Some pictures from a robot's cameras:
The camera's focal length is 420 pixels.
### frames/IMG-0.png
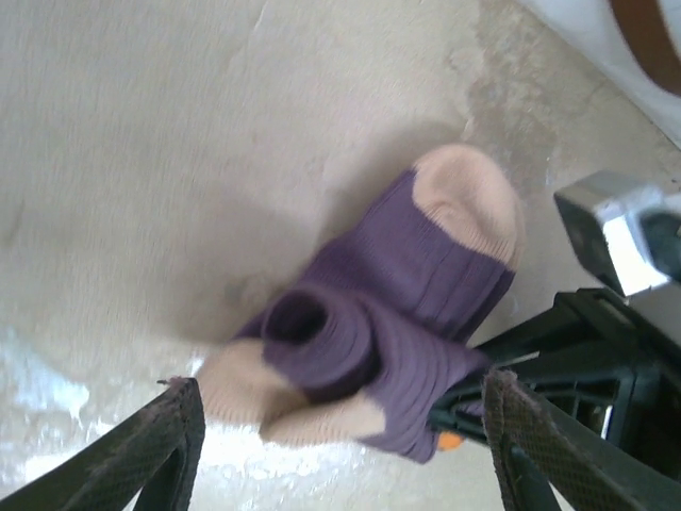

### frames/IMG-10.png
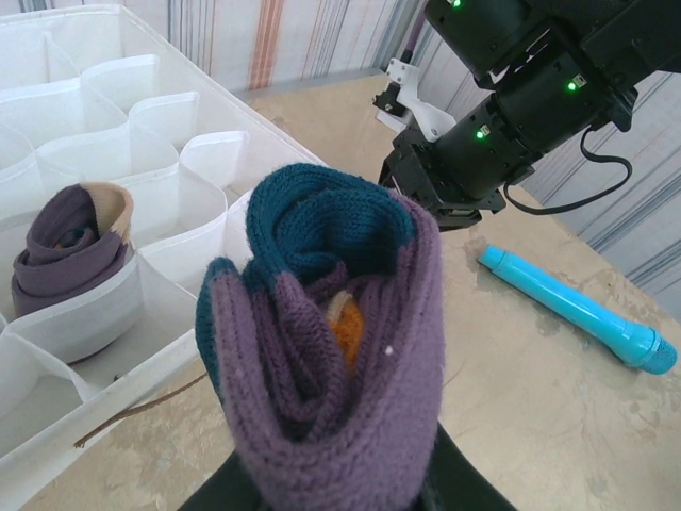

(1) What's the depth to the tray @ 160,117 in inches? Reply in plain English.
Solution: It's about 14.1 in away.
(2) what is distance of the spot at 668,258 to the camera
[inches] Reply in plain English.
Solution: That's 23.1 in.
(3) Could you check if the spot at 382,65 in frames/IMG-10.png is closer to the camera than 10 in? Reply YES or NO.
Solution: NO
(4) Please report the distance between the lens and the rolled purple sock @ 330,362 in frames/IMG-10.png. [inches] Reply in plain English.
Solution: That's 2.6 in.
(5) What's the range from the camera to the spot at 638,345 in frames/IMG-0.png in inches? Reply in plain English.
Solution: 6.2 in, roughly.
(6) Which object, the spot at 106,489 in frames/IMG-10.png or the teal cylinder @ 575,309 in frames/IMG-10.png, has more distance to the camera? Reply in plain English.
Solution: The teal cylinder @ 575,309 in frames/IMG-10.png is farther.
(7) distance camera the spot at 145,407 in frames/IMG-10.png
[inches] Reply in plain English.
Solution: I'd say 11.3 in.
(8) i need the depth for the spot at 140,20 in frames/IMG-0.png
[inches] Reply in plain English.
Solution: The spot at 140,20 in frames/IMG-0.png sits about 5.5 in away.
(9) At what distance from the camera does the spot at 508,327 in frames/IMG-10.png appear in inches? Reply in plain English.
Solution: Roughly 17.9 in from the viewpoint.
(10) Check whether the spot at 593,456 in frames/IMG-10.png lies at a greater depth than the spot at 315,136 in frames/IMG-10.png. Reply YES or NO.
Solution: NO
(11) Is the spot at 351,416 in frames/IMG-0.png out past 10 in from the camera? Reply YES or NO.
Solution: NO
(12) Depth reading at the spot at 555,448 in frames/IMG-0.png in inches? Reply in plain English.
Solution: 2.7 in or so.
